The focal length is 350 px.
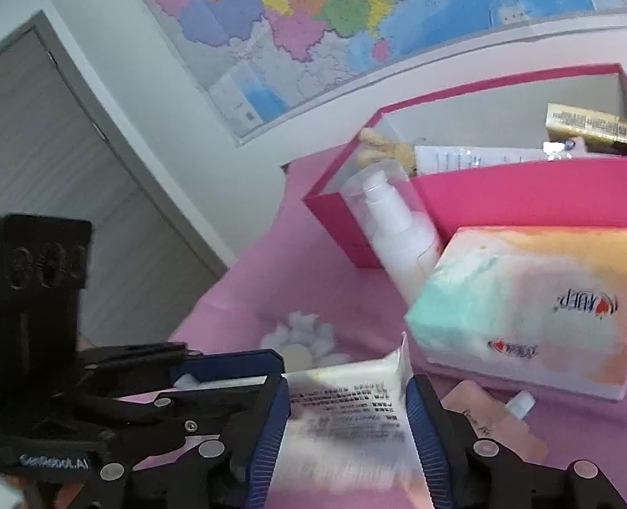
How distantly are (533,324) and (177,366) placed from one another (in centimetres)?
17.8

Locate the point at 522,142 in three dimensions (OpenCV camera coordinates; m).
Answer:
(0.217, -0.126, 0.305)

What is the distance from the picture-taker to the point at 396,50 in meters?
0.377

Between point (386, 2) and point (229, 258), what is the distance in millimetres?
1360

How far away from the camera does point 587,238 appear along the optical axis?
0.476 ft

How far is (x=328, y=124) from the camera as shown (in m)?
0.567

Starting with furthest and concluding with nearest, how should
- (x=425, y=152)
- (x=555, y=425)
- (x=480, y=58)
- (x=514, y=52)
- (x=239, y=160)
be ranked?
(x=239, y=160), (x=480, y=58), (x=514, y=52), (x=425, y=152), (x=555, y=425)

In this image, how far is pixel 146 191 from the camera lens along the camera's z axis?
133.9cm

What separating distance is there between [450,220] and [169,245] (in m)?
1.383

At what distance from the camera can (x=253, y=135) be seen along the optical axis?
2.459 ft

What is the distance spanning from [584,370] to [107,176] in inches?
60.92

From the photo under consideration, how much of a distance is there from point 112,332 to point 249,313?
1164 mm

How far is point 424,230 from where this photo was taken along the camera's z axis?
21.4cm

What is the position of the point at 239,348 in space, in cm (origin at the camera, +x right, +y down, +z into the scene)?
(-8.4, 10.3, 36.6)

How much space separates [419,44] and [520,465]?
1.407ft

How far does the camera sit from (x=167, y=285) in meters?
1.405

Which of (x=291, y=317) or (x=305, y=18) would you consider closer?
(x=291, y=317)

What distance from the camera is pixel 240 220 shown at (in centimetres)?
119.1

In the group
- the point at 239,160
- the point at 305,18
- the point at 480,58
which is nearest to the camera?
the point at 480,58

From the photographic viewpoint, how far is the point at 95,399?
110mm

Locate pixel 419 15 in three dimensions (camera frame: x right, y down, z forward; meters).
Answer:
(0.112, -0.282, 0.318)

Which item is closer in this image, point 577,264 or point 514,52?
point 577,264

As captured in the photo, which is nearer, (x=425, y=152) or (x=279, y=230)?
(x=425, y=152)
